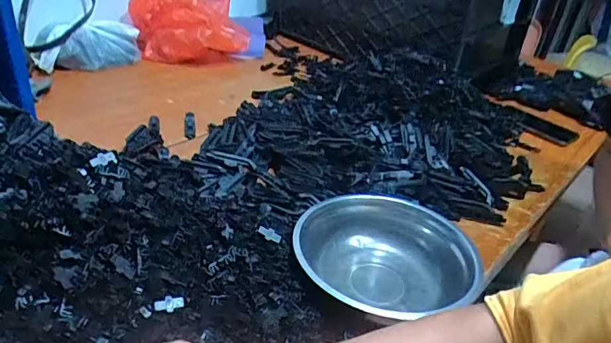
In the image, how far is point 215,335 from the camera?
0.432 metres

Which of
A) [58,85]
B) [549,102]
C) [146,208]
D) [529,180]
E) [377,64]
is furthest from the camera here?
[549,102]

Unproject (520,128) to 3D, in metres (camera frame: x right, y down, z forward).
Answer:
(0.469, -0.093, 1.026)

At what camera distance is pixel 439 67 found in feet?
3.511

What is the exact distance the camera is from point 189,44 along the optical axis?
111.8 centimetres

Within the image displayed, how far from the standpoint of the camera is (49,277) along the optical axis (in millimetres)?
415

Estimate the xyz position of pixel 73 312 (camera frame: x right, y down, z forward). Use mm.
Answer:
(-197, 121, 401)

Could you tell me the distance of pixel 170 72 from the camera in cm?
103.2

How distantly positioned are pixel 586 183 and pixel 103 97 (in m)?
1.017

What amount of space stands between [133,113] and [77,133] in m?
0.104

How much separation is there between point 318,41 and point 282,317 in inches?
42.85

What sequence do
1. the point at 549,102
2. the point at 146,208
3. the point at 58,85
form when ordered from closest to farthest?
1. the point at 146,208
2. the point at 58,85
3. the point at 549,102

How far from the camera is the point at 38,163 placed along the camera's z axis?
1.549 ft

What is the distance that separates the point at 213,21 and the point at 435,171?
69.1 cm

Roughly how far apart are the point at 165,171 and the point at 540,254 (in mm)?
709

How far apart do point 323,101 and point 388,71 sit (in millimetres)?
158

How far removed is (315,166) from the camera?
0.737 m

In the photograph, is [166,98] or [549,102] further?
[549,102]

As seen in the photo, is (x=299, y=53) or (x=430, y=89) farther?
(x=299, y=53)

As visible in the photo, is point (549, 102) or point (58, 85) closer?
point (58, 85)

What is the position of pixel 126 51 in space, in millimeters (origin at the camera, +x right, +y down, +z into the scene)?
(-413, -275, 1083)

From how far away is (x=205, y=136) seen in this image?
84.0 centimetres

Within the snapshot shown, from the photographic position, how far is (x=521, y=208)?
0.745 meters
